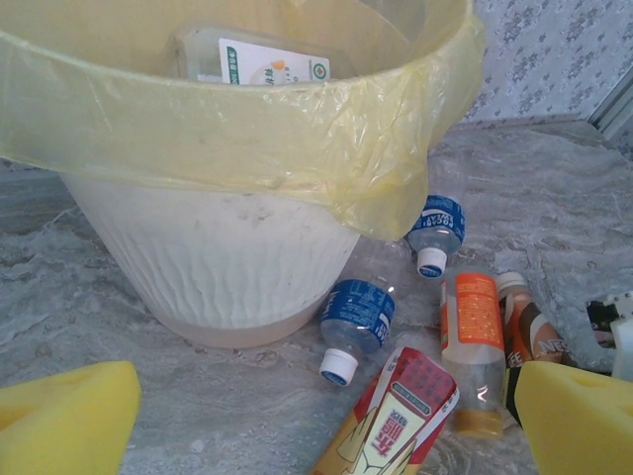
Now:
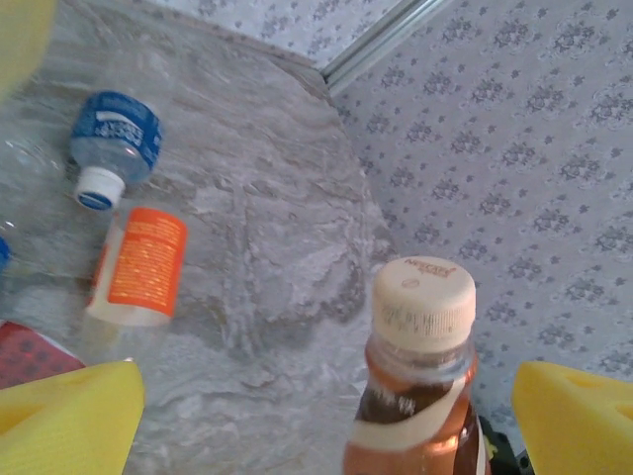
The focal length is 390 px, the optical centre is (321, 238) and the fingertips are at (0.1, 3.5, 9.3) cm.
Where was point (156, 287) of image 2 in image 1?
[490, 329]
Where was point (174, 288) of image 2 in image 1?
[500, 330]
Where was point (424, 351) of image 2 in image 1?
out of view
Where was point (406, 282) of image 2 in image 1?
out of view
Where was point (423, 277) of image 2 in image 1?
out of view
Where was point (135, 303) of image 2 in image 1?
[479, 342]
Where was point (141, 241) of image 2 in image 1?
[470, 297]
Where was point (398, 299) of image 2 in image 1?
out of view
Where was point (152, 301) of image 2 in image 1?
[490, 340]
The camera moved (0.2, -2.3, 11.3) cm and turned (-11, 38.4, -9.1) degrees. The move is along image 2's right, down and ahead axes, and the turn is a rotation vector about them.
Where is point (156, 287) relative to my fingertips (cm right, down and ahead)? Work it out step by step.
Same point in image 1: (490, 329)
Lens distortion: small
Corrected for the turn = (490, 329) rotated by (11, -38.4, 9.1) degrees = (207, 251)
Parallax in x = 207 − 156 = 51 px
Pixels from centre = 207 − 321 = -114 px
Depth = (focal length × move right − pixels from centre × move ahead) / parallax = (390 × 0.2 − (-114) × 11.3) / 51 = (78 − (-1288.2)) / 51 = 1366.2 / 51 = 26.8 cm
Right of the camera = (x − centre x) × depth / focal length = (156 − 321) × 26.8 / 390 = -11.3 cm
Down from the camera = (y − centre y) × depth / focal length = (287 − 238) × 26.8 / 390 = 3.4 cm
Offset = (right, down, depth) − fingertips = (-11.3, 3.4, 26.8) − (0.1, 3.5, 9.3) = (-11.4, -0.1, 17.5) cm
Is that point where the fingertips would close? no
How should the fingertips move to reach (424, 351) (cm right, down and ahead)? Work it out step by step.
Same point in image 1: out of view, so can't triangulate
Estimated depth ≈ 11.5 cm
Right of the camera = (x − centre x) × depth / focal length = (424 − 321) × 11.5 / 390 = 3.0 cm
Down from the camera = (y − centre y) × depth / focal length = (351 − 238) × 11.5 / 390 = 3.3 cm
Offset = (right, down, depth) − fingertips = (3.0, 3.3, 11.5) − (0.1, 3.5, 9.3) = (2.9, -0.2, 2.2) cm
Is that point where the fingertips would close? no
